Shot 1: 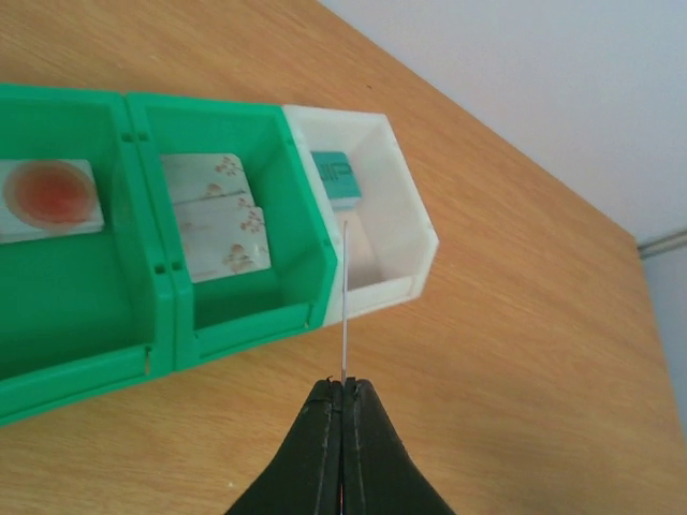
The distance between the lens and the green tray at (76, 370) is twenty-three centimetres.
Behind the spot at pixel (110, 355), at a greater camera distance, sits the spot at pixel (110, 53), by twelve centimetres.
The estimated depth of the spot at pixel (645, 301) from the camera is seventy-nine centimetres.
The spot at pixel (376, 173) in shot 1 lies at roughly forty-three centimetres from the camera.
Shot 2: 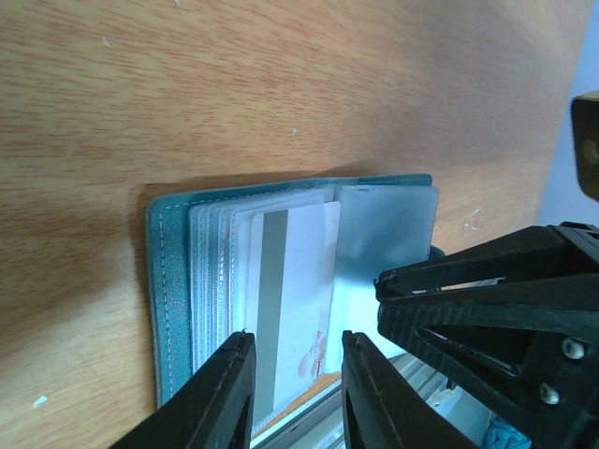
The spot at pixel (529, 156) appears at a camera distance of forty-seven centimetres.
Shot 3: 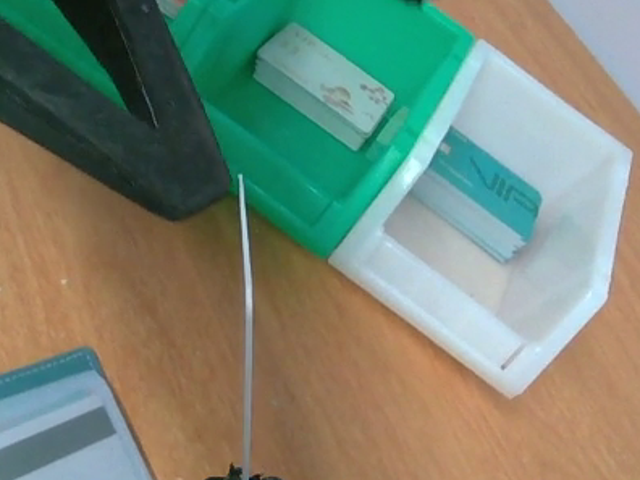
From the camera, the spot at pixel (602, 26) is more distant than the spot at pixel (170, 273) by thirty-six centimetres.
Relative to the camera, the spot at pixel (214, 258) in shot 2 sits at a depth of eleven centimetres.
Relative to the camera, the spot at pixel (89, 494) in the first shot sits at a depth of twenty-five centimetres.
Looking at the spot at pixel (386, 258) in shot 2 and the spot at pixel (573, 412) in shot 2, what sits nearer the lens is the spot at pixel (573, 412) in shot 2.
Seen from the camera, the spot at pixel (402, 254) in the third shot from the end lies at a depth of forty-two centimetres.
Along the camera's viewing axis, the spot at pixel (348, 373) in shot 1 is thirty-eight centimetres out.
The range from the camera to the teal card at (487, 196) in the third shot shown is forty-two centimetres.
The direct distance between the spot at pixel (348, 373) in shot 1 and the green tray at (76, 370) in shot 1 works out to twenty-two centimetres.
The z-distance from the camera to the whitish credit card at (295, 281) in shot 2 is fourteen centimetres.
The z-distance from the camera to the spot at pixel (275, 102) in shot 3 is forty-two centimetres.
